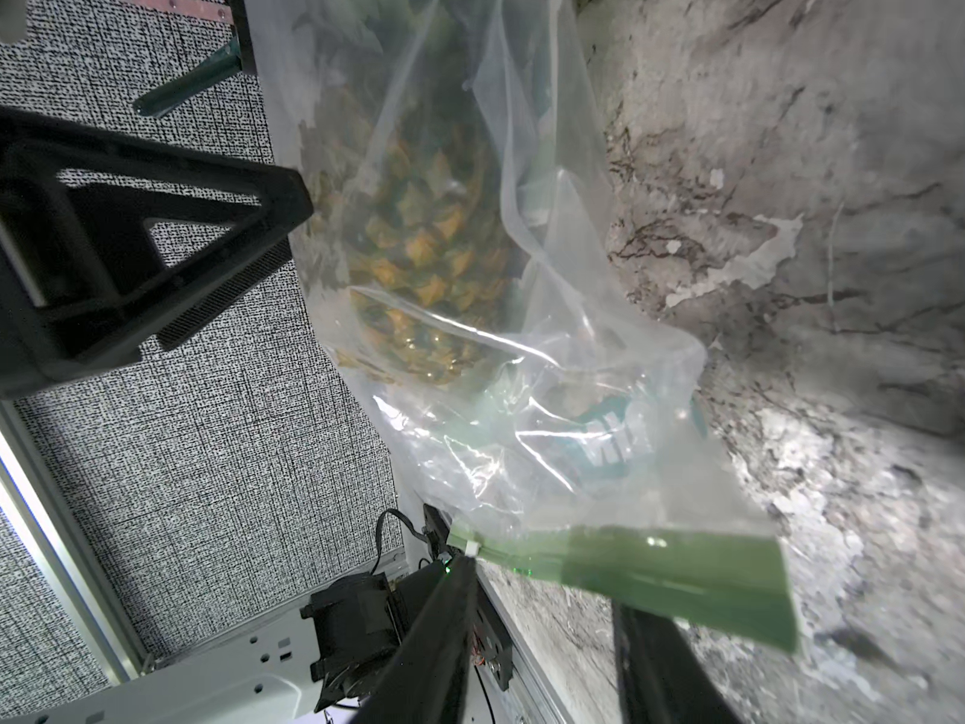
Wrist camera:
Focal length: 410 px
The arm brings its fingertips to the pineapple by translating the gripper 5 cm left, 6 cm up and 8 cm forward.
